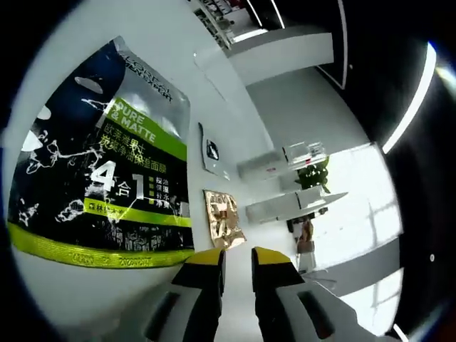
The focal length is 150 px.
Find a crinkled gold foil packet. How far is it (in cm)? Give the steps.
Pixel: (226, 235)
Edge pixels: (215, 191), (231, 247)
Size in the image = √((231 - 215)² + (247 - 191)²) = 58 px
Actual size ≈ 8.5 cm
Distance from the camera = focal length · actual size / size in the image = 150 · 8.5 / 58 = 22.0 cm
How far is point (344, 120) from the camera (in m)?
2.100
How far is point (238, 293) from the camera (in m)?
0.188
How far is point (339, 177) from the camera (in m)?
1.990
